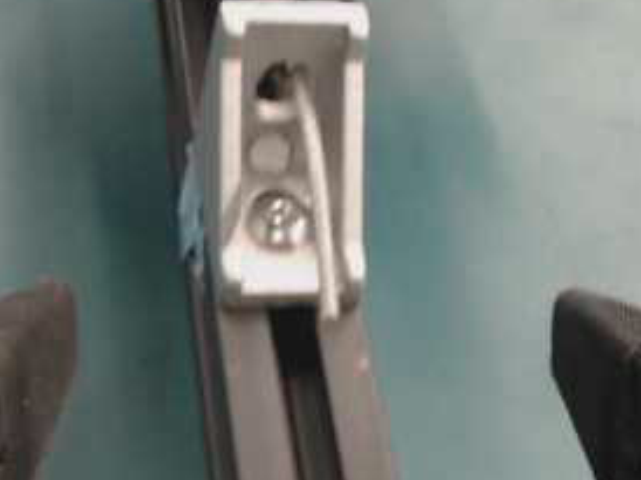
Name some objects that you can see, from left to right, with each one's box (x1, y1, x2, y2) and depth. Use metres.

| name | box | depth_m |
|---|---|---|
| blue tape | [178, 143, 206, 269] | 0.207 |
| white metal bracket | [197, 0, 367, 318] | 0.200 |

